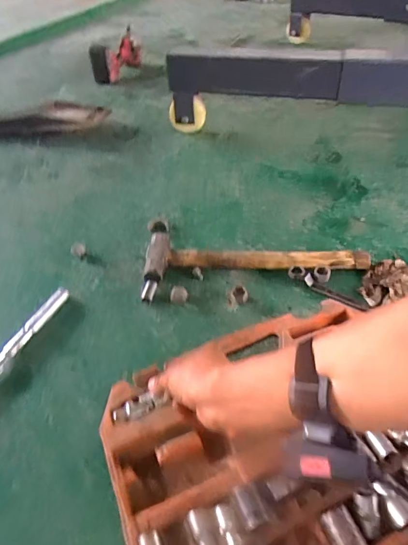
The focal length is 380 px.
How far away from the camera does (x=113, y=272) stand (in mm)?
711

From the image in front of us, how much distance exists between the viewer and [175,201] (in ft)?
2.792

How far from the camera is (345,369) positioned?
29.4 cm

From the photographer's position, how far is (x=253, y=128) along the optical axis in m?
1.044

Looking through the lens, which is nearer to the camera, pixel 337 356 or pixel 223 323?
pixel 337 356

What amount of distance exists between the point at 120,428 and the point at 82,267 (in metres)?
0.358

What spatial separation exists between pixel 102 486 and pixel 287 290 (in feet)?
1.305

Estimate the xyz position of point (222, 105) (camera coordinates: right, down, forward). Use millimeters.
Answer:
(55, -505, 1156)

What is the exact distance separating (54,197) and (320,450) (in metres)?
0.776

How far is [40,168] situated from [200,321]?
619 mm

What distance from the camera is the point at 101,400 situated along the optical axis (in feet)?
1.764

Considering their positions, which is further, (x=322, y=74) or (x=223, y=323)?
(x=322, y=74)

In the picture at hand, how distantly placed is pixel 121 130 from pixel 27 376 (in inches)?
30.99

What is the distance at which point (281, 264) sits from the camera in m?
0.672

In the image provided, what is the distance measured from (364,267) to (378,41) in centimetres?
131.0

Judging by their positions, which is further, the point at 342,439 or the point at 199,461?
the point at 199,461

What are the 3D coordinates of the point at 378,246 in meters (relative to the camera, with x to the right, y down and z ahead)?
(0.329, -0.050, 0.719)

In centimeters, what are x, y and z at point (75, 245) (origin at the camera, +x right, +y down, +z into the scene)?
(-24.6, -5.2, 72.7)

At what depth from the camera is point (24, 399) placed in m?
0.535

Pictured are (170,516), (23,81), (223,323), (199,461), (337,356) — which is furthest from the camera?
(23,81)

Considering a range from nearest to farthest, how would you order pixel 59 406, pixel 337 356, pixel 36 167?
pixel 337 356
pixel 59 406
pixel 36 167

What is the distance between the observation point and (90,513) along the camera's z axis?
1.431ft

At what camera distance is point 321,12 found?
135.8cm
